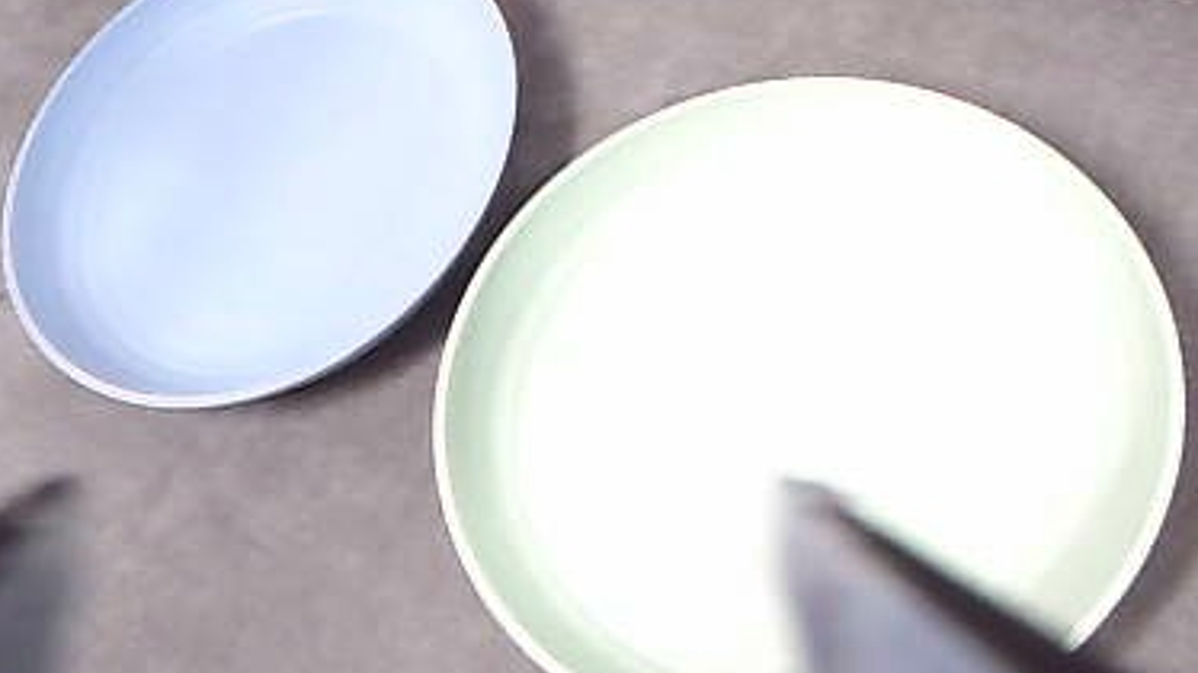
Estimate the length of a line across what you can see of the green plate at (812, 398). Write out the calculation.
Physical size ≈ 20.0 cm
Opposite edges: (460, 554), (1148, 256)
Size in the image = √((1148 − 460)² + (554 − 256)²) = 750 px
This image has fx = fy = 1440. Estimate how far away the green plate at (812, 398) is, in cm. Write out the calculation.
Depth = focal length × physical size ÷ size in the image = 1440 × 20.0 ÷ 750 = 38.4 cm
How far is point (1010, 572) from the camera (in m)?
0.373
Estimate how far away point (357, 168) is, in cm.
51.6
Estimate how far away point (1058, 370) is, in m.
0.394
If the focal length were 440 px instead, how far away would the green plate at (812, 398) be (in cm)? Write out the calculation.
Depth = focal length × physical size ÷ size in the image = 440 × 20.0 ÷ 750 = 11.7 cm
